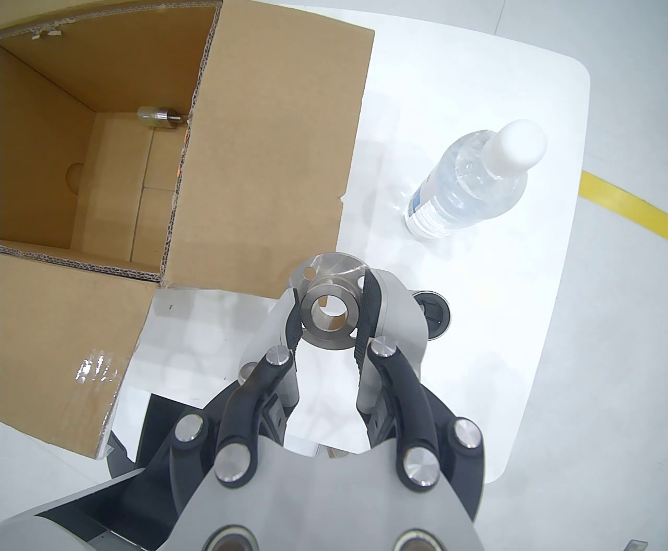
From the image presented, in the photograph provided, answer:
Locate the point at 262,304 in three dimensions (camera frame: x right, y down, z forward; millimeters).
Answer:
(-92, 38, 342)

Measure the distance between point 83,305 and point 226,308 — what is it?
6.99 inches

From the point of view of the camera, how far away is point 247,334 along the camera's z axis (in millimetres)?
344

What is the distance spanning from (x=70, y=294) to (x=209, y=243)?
0.108 m

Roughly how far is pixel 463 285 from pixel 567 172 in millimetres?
206

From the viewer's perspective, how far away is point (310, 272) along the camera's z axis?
11.9 cm

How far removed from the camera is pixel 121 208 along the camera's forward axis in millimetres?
360

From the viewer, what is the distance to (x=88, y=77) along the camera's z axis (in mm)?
281

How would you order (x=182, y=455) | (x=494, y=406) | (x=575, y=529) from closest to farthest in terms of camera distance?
(x=182, y=455) < (x=494, y=406) < (x=575, y=529)

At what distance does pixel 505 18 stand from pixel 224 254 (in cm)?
158.4

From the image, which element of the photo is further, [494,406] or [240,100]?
[494,406]

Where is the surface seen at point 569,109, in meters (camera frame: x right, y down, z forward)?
(0.323, -0.228, 0.312)

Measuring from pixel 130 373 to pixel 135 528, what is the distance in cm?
41.6

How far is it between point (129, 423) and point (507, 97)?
103.8 cm

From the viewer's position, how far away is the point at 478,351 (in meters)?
0.318

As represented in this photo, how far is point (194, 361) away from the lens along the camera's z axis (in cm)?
35.0

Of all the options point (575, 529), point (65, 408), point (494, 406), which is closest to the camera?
point (65, 408)

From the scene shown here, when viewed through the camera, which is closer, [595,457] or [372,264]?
[372,264]

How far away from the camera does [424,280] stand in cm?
32.4

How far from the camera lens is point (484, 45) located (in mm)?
319

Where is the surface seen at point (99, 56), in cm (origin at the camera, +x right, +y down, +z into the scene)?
(-25.5, -24.6, 24.7)

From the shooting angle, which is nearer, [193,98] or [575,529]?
[193,98]

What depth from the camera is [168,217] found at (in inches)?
13.99
